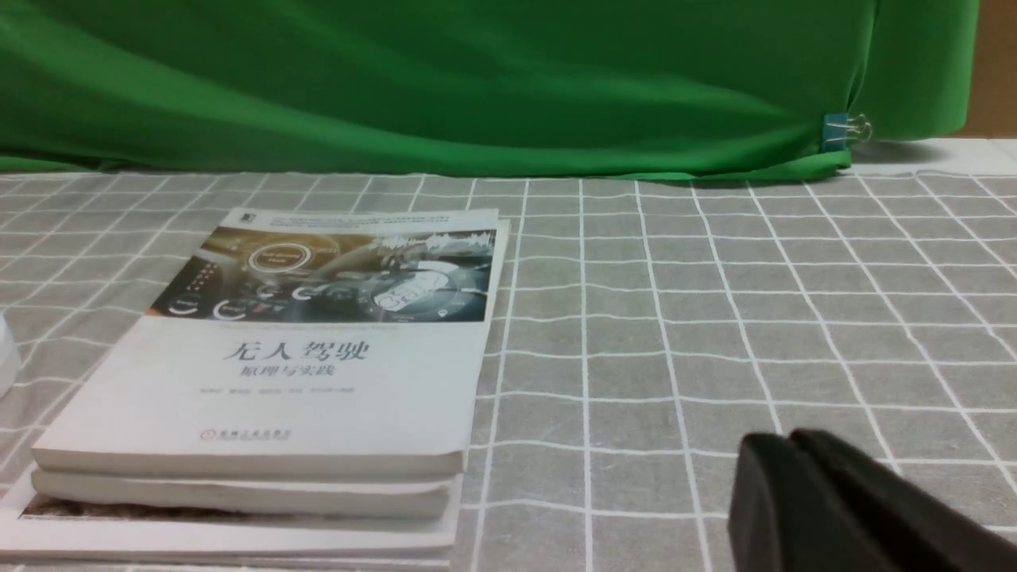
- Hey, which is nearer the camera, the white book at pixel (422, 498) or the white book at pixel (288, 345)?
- the white book at pixel (422, 498)
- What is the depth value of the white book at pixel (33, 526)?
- approximately 325 millimeters
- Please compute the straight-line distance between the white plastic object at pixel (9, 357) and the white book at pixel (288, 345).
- approximately 180 millimeters
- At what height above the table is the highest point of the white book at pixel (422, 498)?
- approximately 23 millimeters
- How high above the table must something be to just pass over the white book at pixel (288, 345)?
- approximately 39 millimeters
